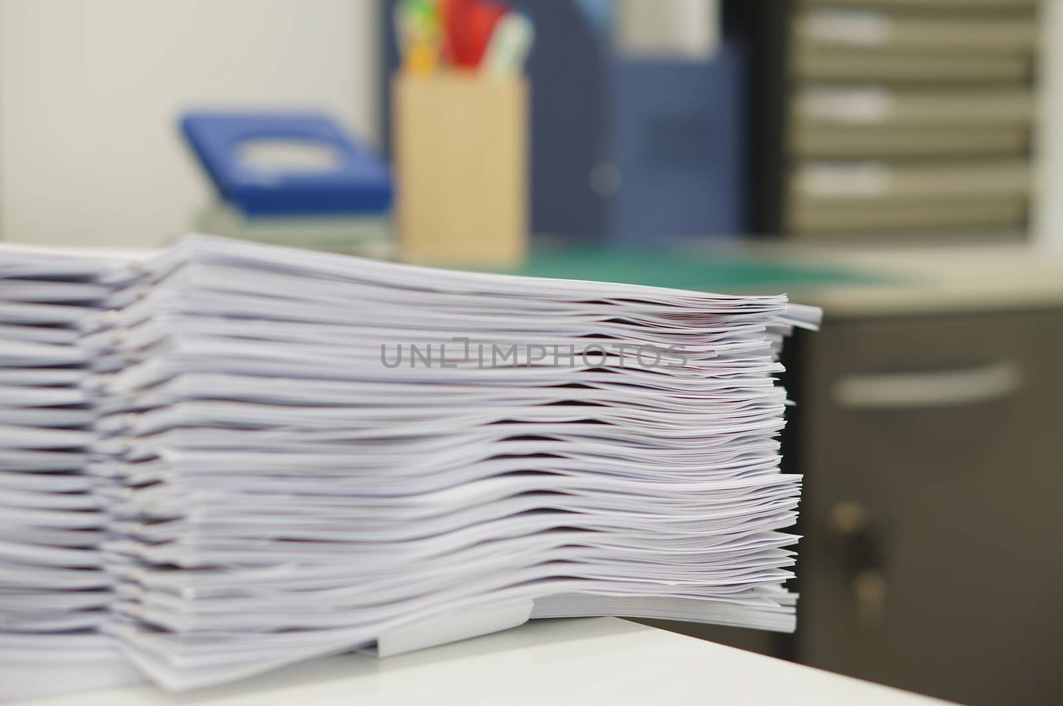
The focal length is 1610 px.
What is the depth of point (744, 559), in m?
0.58
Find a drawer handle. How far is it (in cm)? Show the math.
Pixel: (929, 388)
Endpoints: (834, 394), (1020, 380)
Size in pixels = √((1020 - 834)² + (394 - 380)²) = 187 px
True size ≈ 11.9 cm
Distance = focal length · true size / size in pixels = 1610 · 11.9 / 187 = 102.5 cm
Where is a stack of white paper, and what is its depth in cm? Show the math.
Pixel: (424, 455)
Endpoints: (95, 455), (775, 449)
Size in pixels = √((775 - 95)² + (455 - 449)²) = 680 px
True size ≈ 23.2 cm
Distance = focal length · true size / size in pixels = 1610 · 23.2 / 680 = 54.9 cm
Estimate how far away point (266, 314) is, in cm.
53.3
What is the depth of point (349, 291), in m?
0.54
